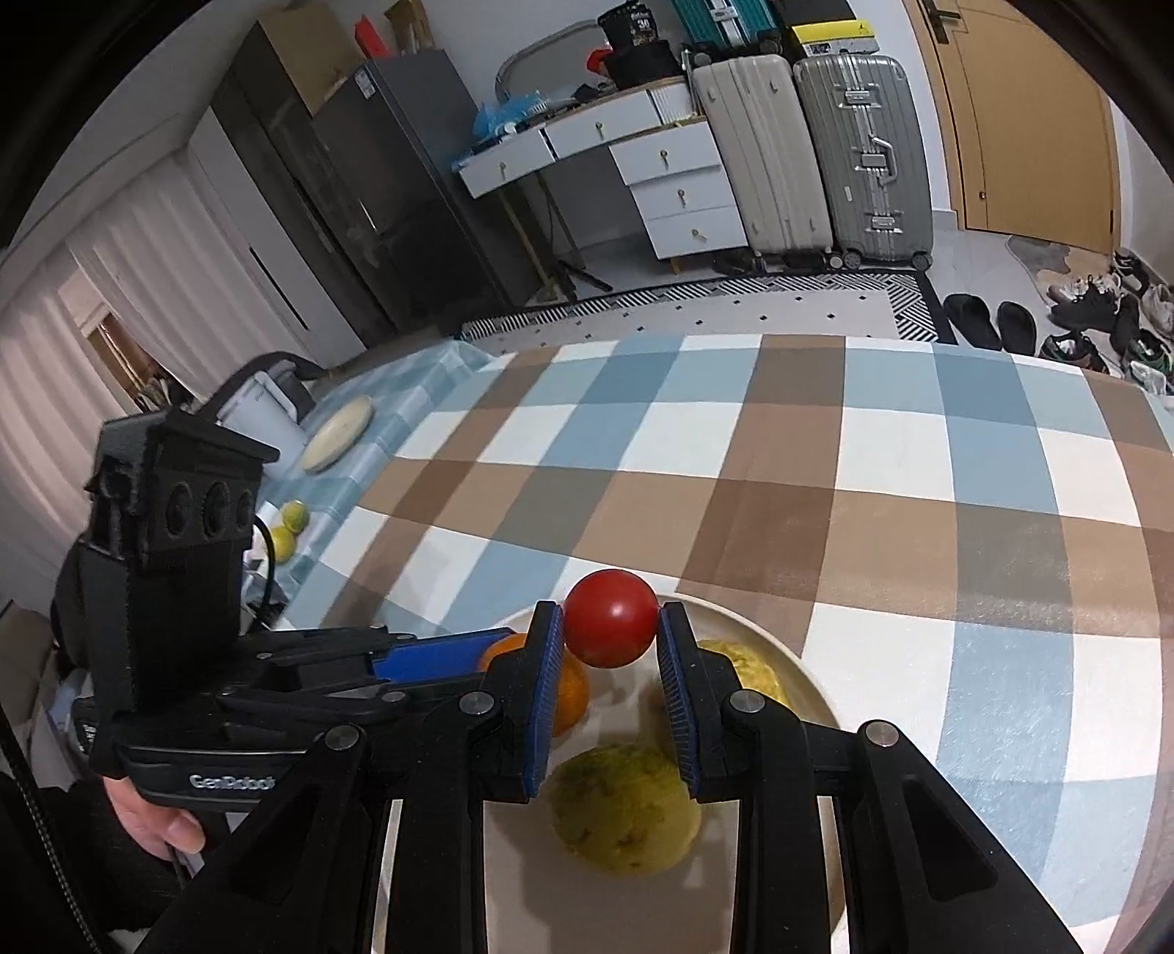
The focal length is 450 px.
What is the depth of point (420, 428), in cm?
44.1
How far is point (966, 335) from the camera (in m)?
0.812
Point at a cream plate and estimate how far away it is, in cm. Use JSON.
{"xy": [344, 428], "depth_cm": 76.5}
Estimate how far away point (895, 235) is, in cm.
100.9
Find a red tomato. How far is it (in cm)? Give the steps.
Position in the image: (609, 610)
Edge pixels: (611, 569), (611, 668)
Apparent span = 668 − 569 = 99 px
True span ≈ 2.9 cm
Distance from the camera = focal length × true span / apparent span = 450 × 2.9 / 99 = 13.2 cm
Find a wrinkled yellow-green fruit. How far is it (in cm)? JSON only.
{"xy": [625, 813], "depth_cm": 10.9}
